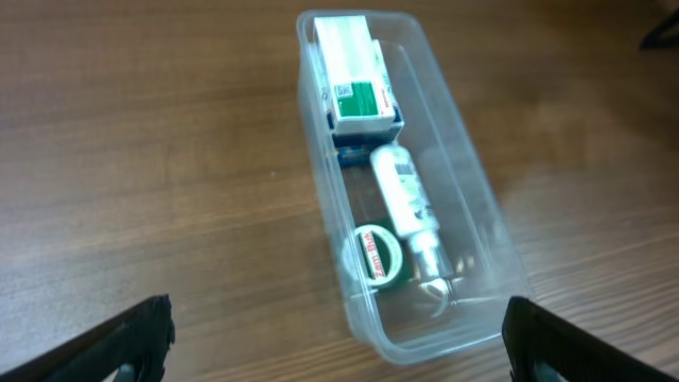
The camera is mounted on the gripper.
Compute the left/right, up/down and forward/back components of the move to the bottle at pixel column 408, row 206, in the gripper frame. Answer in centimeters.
Right: 6.5 centimeters / down: 8.4 centimeters / forward: 21.7 centimeters

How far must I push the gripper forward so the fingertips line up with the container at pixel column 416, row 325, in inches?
6.6 inches

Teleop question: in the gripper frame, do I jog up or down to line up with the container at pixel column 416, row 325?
Down

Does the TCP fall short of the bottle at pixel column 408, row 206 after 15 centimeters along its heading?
Yes

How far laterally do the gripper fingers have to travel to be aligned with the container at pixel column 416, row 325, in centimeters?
Right: 7.3 centimeters

